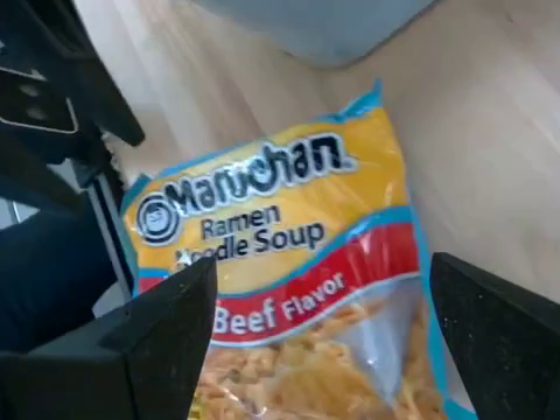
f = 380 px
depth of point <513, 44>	0.118 meters.
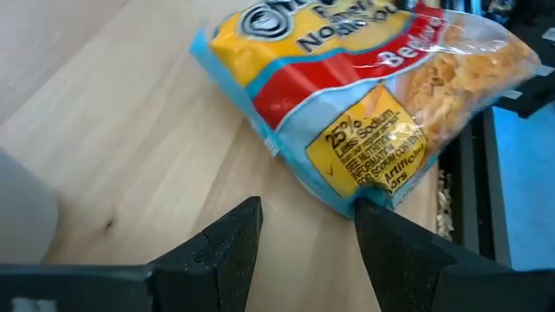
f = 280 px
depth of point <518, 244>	0.114 meters.
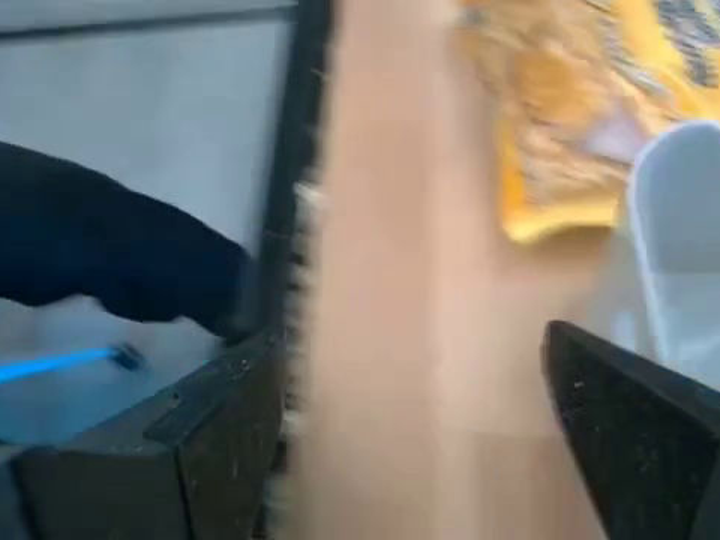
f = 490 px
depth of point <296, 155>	0.219 meters.
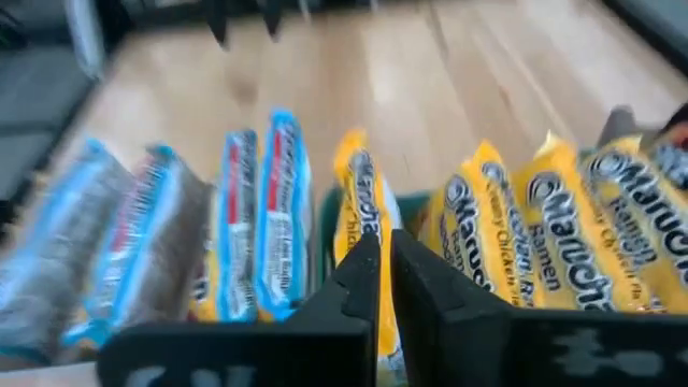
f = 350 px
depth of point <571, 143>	0.333 meters.
